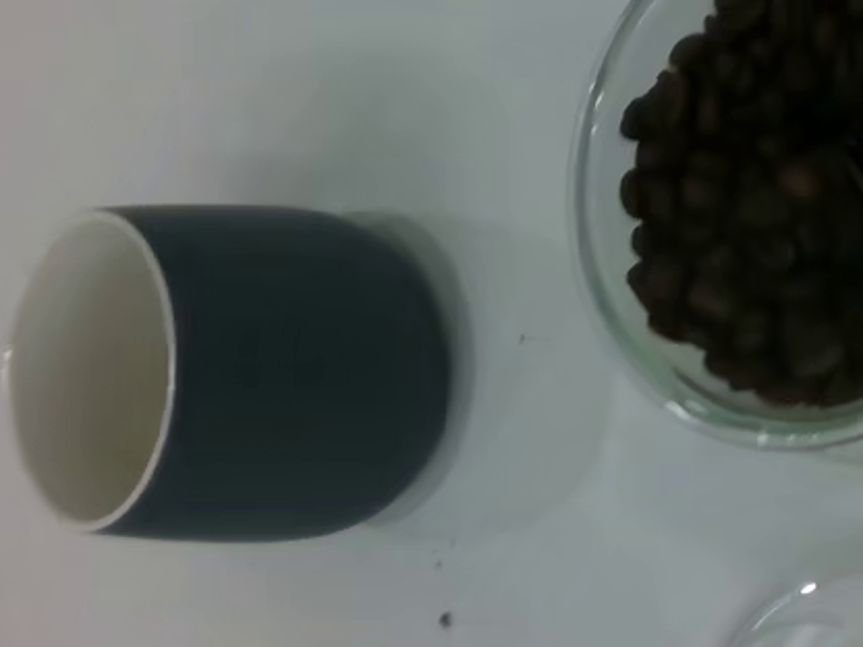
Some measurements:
Q1. Facing the lens head-on, would the cup be off to your left or right?
[a] right
[b] left
A1. a

Q2. If a curtain were drawn across the photo starting from the left edge, would the cup be hidden before the centre is?
[a] no
[b] yes
A2. b

